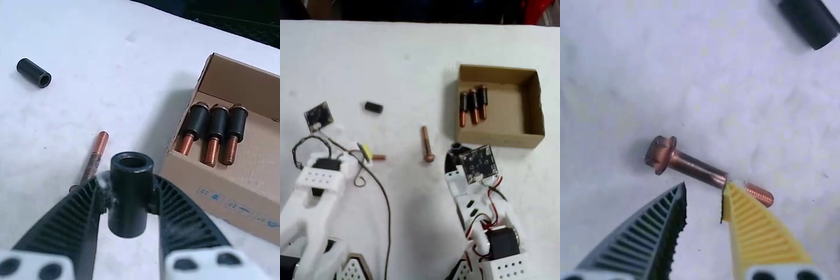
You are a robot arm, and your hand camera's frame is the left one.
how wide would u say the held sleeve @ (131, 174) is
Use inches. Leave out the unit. 0.8
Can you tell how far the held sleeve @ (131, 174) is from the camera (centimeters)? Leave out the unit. 11.6
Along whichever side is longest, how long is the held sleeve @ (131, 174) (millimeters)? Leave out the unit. 42
